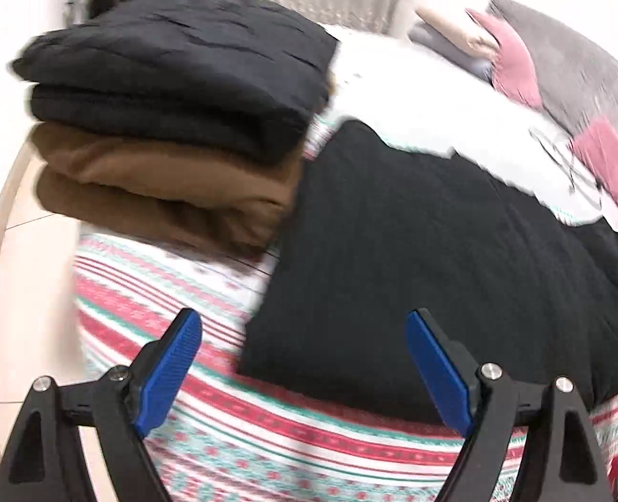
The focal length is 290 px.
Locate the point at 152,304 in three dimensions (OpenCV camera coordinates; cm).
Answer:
(-11.8, 4.1, 19.9)

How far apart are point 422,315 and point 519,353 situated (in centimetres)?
18.8

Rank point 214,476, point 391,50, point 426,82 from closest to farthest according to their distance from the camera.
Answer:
point 214,476 < point 426,82 < point 391,50

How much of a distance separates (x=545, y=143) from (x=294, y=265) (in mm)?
1121

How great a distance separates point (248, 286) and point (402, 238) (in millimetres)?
136

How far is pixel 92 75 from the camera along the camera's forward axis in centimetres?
16.6

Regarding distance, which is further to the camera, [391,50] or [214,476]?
[391,50]

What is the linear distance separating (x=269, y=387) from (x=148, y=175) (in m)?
0.186

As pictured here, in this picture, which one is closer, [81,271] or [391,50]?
[81,271]

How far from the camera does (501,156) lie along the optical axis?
561mm

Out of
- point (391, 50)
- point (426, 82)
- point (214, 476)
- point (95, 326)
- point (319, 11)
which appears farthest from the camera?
point (319, 11)

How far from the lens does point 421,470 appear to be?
0.153 meters

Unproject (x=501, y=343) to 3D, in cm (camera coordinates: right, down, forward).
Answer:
(16.5, 8.1, 20.6)

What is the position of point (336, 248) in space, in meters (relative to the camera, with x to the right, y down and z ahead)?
(0.021, -0.002, 0.226)

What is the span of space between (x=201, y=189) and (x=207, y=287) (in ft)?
0.250

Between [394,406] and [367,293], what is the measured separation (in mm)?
85

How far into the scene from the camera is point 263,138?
8.56 inches

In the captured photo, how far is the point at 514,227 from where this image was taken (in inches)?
12.00

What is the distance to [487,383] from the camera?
0.065m

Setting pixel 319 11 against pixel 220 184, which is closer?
pixel 220 184

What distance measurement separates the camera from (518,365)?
19.5cm

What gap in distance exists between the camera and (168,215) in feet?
0.709

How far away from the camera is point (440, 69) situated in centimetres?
96.2
